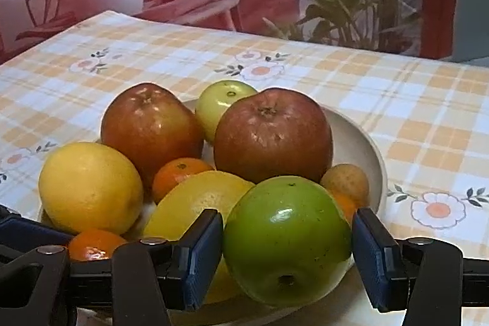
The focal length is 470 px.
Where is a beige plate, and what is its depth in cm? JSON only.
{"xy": [349, 151], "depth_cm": 27.6}
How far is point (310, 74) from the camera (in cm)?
41.7
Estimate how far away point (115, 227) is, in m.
0.232
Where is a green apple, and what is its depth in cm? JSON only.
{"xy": [286, 251], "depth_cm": 13.2}
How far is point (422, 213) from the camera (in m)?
0.251
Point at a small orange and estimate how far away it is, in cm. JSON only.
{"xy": [93, 245], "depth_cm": 20.2}
